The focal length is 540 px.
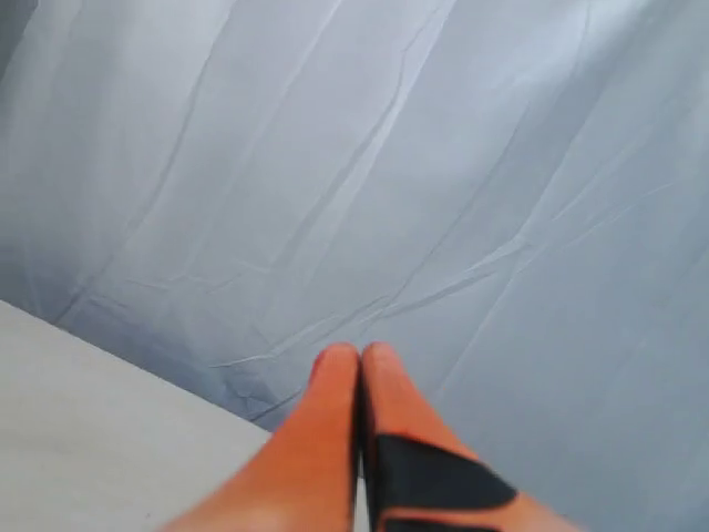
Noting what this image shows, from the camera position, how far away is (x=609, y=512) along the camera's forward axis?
2.927 ft

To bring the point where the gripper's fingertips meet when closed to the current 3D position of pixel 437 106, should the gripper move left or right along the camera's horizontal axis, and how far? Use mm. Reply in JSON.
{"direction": "right", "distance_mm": 111}

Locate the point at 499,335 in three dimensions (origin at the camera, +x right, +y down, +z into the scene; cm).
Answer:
(21.6, 13.9, 80.5)

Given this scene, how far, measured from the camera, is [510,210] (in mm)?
771

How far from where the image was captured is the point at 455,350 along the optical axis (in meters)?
0.801

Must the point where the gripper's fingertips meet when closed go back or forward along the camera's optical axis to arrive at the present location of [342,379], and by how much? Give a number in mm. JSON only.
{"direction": "back", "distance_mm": 23}

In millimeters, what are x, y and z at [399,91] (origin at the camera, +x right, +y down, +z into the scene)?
(61, -196, 716)

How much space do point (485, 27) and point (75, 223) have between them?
1.903 feet

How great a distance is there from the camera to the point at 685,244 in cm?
82.1

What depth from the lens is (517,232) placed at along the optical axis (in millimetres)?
779

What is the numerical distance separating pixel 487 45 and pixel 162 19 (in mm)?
410

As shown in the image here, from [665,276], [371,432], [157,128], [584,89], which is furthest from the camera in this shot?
[665,276]

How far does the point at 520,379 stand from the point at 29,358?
64.3cm

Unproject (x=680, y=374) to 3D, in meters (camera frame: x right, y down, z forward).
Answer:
(0.514, 0.208, 0.862)

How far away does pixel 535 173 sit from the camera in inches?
30.14

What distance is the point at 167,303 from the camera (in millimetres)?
724

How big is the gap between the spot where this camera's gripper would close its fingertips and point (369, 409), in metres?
0.026

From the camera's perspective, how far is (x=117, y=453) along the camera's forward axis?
1.647ft

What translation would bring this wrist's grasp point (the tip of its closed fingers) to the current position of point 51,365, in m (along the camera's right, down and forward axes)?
(-0.311, 0.096, 0.447)

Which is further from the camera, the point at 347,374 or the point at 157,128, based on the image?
the point at 157,128

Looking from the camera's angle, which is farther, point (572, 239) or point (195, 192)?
point (572, 239)

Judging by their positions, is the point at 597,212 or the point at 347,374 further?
the point at 597,212

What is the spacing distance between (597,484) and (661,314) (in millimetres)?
291

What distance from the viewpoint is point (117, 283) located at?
2.326 feet

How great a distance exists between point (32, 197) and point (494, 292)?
622 mm

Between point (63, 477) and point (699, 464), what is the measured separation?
0.938m

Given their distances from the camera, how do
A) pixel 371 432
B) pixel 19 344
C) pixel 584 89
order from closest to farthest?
pixel 371 432
pixel 19 344
pixel 584 89
